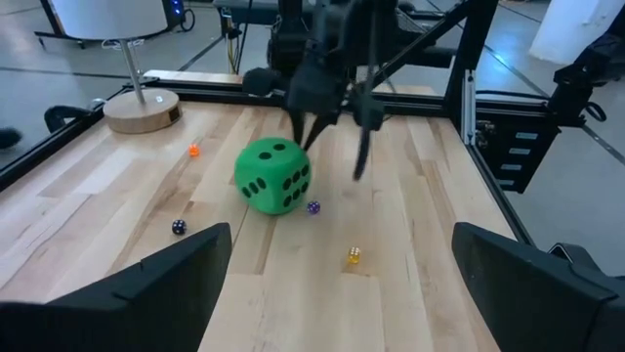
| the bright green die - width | 3.9 inches. |
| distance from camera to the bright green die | 14.9 inches. |
